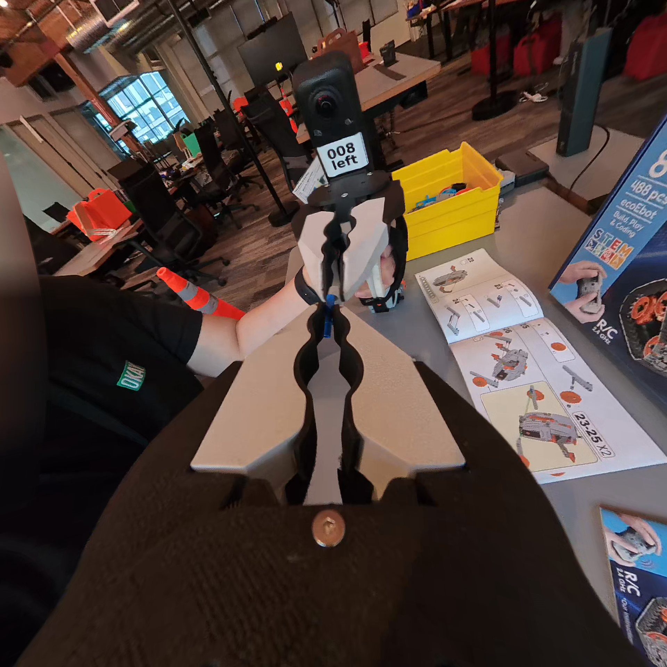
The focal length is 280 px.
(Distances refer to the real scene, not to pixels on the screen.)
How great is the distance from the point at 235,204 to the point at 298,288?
4413 millimetres

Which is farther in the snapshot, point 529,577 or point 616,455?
point 616,455

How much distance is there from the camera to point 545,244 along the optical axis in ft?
1.48

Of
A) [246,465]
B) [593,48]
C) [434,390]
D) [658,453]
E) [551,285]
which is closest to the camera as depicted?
[246,465]

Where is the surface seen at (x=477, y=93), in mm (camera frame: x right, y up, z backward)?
(1626, 2705, -3160)

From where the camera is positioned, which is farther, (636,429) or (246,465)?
(636,429)

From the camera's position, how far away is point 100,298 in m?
0.36

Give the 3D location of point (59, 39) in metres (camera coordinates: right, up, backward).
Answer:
(-4.357, 4.666, -4.446)

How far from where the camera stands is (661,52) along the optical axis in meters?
1.86

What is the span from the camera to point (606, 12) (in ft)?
6.57

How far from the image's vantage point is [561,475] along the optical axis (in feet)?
0.86

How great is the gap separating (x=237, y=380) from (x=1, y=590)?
0.971 feet

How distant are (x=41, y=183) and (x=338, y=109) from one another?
21.985ft

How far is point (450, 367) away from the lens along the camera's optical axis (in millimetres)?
378

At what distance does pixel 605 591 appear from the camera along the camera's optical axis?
210 mm

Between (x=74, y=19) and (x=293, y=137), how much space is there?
5.71 meters

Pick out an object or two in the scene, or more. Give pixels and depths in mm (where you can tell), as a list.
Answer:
- grey table [570, 505]: 247 mm
- small blue pin [327, 319]
- open instruction booklet [523, 361]: 338 mm
- toy box [620, 274]: 278 mm

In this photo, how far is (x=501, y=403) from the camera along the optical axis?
1.056 feet
